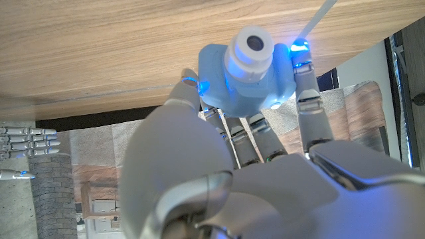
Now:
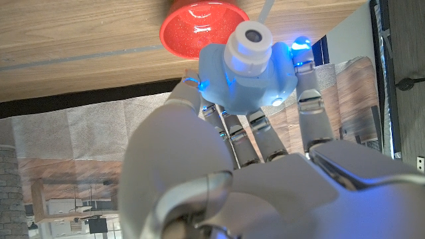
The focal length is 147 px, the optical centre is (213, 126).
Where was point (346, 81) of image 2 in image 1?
[354, 103]
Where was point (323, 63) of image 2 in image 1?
[332, 86]
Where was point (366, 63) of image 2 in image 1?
[373, 87]
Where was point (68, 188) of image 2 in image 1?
[110, 190]
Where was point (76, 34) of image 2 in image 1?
[142, 78]
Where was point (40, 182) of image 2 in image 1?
[88, 185]
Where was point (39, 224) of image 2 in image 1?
[85, 220]
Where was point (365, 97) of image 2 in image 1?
[373, 118]
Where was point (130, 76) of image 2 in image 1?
[165, 99]
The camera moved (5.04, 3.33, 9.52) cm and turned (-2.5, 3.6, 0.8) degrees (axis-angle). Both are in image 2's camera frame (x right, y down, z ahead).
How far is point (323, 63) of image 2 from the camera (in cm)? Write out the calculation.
Match in image 1: (332, 86)
Lens distortion: small, but non-square pixels can throw off triangulation
Depth ≈ 61.4 cm
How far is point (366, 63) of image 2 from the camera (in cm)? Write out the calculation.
Match in image 1: (373, 87)
Lens distortion: small, but non-square pixels can throw off triangulation
Depth ≈ 57.6 cm
